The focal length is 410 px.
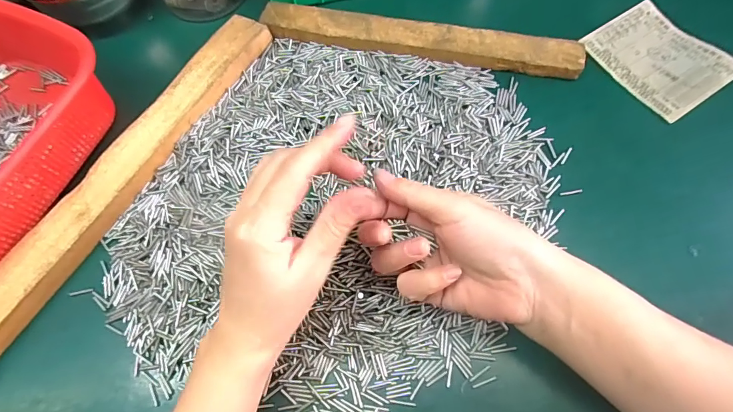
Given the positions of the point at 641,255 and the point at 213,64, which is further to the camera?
the point at 213,64

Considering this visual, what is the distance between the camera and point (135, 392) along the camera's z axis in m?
0.296

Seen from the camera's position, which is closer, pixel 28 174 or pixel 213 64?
pixel 28 174

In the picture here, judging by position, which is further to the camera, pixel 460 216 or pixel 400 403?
pixel 400 403

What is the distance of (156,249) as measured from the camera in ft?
1.056

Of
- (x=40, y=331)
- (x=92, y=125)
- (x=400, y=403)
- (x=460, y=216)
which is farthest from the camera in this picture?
(x=92, y=125)

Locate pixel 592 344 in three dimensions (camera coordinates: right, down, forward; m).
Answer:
(0.127, 0.078, 0.239)

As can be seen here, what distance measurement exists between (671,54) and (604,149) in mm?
123

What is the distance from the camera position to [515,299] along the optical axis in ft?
0.797

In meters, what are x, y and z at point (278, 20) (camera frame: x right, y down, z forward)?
(-0.088, -0.184, 0.403)

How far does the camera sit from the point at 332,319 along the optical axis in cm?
30.0

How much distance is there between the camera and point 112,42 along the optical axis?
1.486 feet

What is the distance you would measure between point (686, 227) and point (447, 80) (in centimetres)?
22.3

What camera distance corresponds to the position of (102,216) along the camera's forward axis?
0.332 meters

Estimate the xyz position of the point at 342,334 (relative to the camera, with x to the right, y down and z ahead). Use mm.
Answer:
(-17, 92, 299)

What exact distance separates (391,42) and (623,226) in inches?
9.96

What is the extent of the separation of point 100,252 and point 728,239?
1.608 feet

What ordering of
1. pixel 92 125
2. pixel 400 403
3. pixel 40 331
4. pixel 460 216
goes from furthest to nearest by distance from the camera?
pixel 92 125 > pixel 40 331 > pixel 400 403 > pixel 460 216

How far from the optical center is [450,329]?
30.2 cm

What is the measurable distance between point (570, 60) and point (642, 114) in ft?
0.250

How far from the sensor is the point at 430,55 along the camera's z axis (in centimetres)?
39.3

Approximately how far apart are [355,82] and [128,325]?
10.99 inches

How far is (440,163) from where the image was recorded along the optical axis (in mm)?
342
